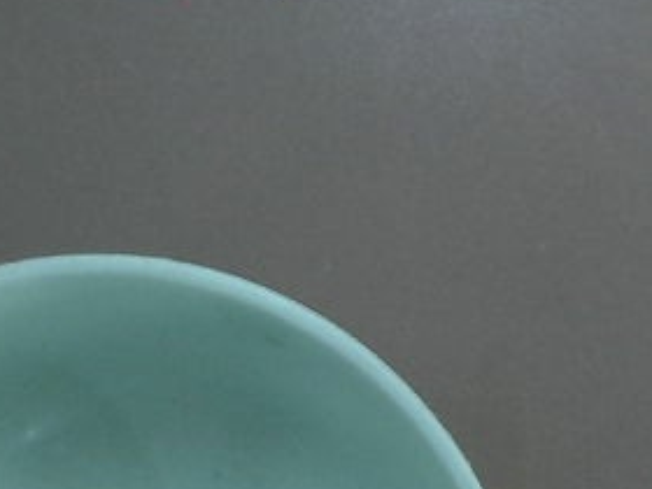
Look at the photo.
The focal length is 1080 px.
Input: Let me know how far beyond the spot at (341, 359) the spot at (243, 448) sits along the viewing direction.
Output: roughly 1.6 inches
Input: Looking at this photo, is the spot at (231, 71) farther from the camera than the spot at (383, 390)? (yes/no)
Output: yes
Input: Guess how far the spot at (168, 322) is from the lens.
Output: roughly 7.2 inches
